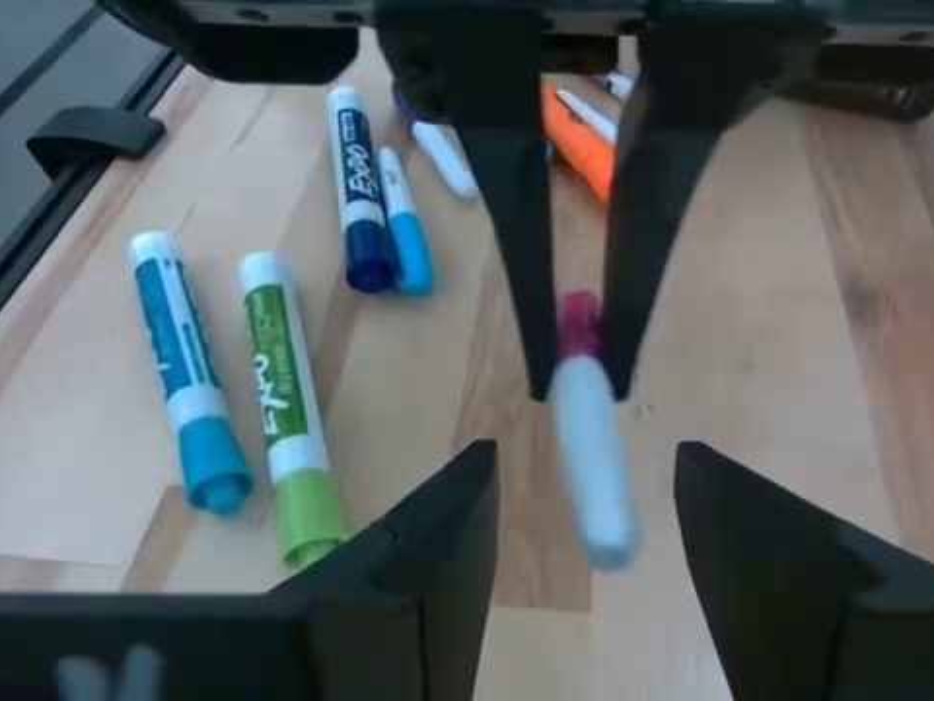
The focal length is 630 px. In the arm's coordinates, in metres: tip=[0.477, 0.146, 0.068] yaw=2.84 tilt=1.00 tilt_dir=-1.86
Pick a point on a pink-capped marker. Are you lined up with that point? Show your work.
Pink-capped marker: pixel (578, 398)
Going straight down, the gripper lands at: (589, 460)
Error right in the image ≈ -0.001 m
Error up in the image ≈ 0.014 m
Image right, in the arm's axes = (cos(yaw), sin(yaw)) = (cos(2.84), sin(2.84)) = (-0.955, 0.297)
Image up, in the arm's axes = (-sin(yaw), cos(yaw)) = (-0.297, -0.955)
Move = error right · image right + error up · image up = -0.001 · (-0.955, 0.297) + 0.014 · (-0.297, -0.955) = (-0.003, -0.014) m
Goal = tip + move = (0.477, 0.146) + (-0.003, -0.014) = (0.474, 0.132) m
Distance to move = √((-0.003)² + (-0.014)²) = 0.014 m
Lined up (within 0.02 m)? 0.014 < 0.02, so yes
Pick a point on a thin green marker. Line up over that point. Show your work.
Thin green marker: pixel (306, 503)
Going straight down, the gripper lands at: (589, 460)
Error right in the image ≈ -0.072 m
Error up in the image ≈ 0.020 m, ignoring height (the point only appears below the landing spot because of the viewpoint)
Image right, in the arm's axes = (cos(yaw), sin(yaw)) = (cos(2.84), sin(2.84)) = (-0.955, 0.297)
Image up, in the arm's axes = (-sin(yaw), cos(yaw)) = (-0.297, -0.955)
Move = error right · image right + error up · image up = -0.072 · (-0.955, 0.297) + 0.020 · (-0.297, -0.955) = (0.063, -0.040) m
Goal = tip + move = (0.477, 0.146) + (0.063, -0.040) = (0.540, 0.106) m
Distance to move = √(0.063² + (-0.040)²) = 0.075 m
Lined up to begin with (within 0.02 m)? 0.075 ≥ 0.02, so no
